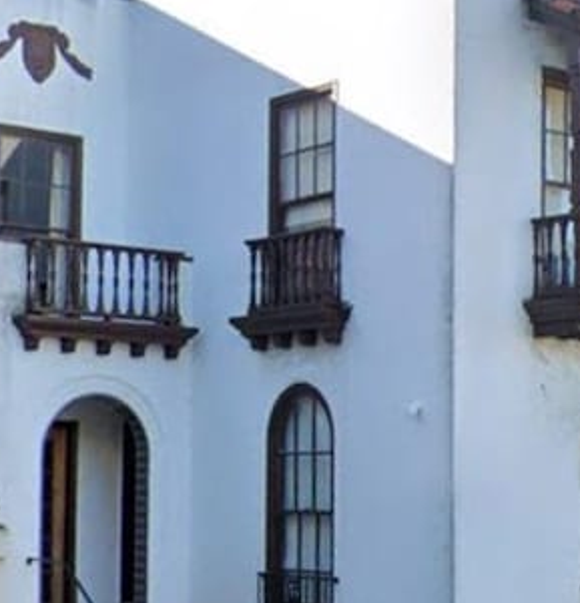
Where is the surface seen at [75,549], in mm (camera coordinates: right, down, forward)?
(-2453, 2824, 16648)

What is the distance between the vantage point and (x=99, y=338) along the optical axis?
50.8 feet

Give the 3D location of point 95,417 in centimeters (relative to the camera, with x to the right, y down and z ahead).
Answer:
(-225, 133, 1697)

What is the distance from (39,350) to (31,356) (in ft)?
0.37

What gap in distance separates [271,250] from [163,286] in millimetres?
1469

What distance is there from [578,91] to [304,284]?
326 cm

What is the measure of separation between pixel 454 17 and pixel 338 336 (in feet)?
10.6

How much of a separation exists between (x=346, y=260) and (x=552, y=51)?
9.35 ft

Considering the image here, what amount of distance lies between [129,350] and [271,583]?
2945mm

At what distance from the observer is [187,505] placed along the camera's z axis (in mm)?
16245

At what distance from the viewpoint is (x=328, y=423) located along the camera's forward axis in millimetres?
14971

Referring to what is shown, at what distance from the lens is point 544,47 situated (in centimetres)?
1474

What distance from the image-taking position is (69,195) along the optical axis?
17279mm

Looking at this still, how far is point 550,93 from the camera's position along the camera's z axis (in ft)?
48.8

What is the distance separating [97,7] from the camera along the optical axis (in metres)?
17.7

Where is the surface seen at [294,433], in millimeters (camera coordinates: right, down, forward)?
(42, 1373, 15389)

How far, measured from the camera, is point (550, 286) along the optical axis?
14.1m

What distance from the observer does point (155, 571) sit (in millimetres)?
15906
